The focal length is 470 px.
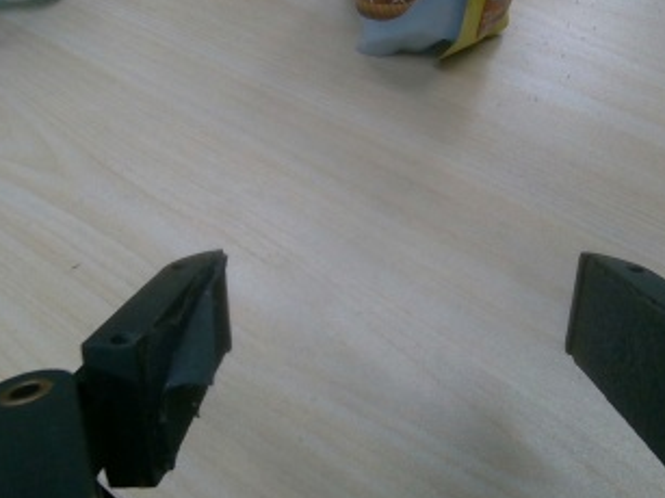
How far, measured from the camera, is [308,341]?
13.9 cm

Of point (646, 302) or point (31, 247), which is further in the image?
point (31, 247)

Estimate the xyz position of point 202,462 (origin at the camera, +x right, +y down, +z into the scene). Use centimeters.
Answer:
(-3.4, 5.6, 12.6)

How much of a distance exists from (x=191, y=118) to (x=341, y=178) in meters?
0.068

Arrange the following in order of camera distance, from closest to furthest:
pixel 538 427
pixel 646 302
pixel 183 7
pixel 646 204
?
pixel 646 302
pixel 538 427
pixel 646 204
pixel 183 7

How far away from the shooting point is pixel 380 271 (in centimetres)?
14.9

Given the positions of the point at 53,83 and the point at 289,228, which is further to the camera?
the point at 53,83

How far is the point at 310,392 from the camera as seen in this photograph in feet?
0.433

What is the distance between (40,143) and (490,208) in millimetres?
174

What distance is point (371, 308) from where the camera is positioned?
5.62 inches

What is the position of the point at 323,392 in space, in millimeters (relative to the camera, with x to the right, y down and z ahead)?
(-2, 40, 132)

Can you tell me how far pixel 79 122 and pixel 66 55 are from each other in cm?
4.6

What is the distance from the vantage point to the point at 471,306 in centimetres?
14.0

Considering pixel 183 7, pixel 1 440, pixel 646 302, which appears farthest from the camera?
pixel 183 7

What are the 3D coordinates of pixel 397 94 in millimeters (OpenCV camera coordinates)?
(26, -62, 187)

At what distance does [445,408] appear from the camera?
12.7cm

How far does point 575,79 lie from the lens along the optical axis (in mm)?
184

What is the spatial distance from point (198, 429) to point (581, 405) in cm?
10.4

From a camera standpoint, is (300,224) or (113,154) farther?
(113,154)

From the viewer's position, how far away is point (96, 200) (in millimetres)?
172

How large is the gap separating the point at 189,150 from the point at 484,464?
14.5 cm

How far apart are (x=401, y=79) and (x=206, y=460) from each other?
0.506 ft

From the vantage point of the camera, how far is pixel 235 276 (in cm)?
15.2
